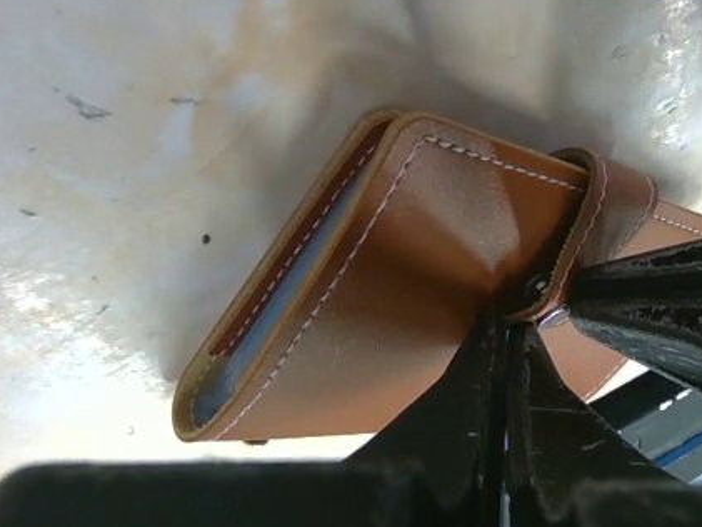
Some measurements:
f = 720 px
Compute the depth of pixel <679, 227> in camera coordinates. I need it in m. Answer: 0.150 meters
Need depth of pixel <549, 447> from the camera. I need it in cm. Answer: 7.9 centimeters
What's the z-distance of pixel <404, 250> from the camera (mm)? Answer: 121 millimeters
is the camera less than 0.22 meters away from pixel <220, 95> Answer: Yes
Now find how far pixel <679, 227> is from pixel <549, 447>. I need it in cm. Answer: 9.2 centimeters
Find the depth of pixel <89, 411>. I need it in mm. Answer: 143 millimeters
